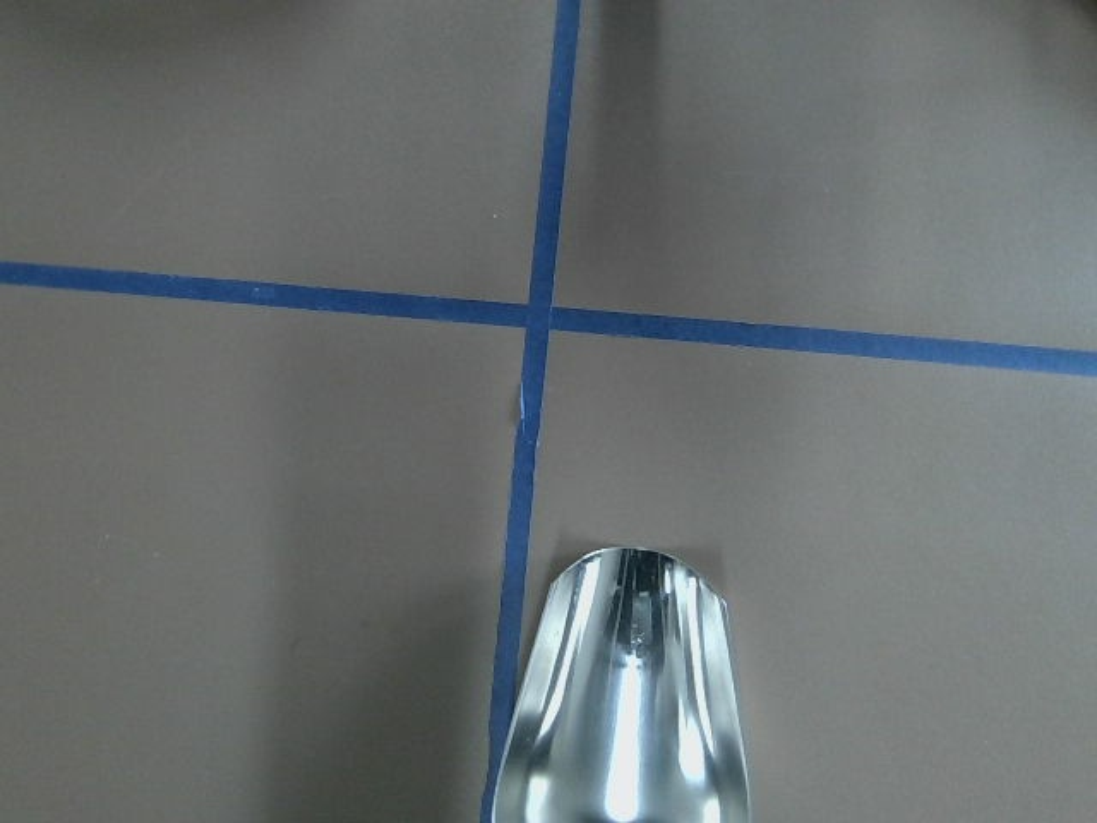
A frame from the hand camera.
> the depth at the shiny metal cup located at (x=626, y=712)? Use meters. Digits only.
0.316
